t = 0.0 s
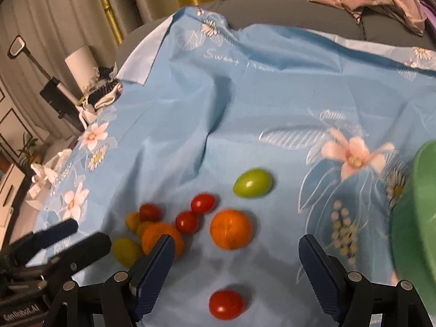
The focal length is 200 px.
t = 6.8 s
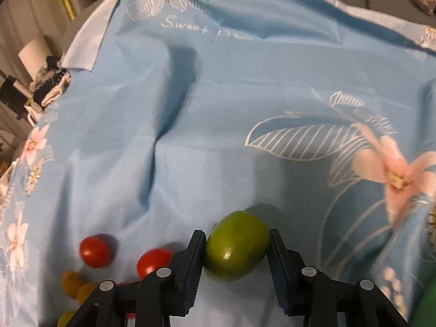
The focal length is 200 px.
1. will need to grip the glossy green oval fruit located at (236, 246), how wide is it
3.0 cm.
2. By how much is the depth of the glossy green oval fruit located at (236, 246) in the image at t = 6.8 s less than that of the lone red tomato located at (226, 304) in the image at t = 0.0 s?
5.0 cm.
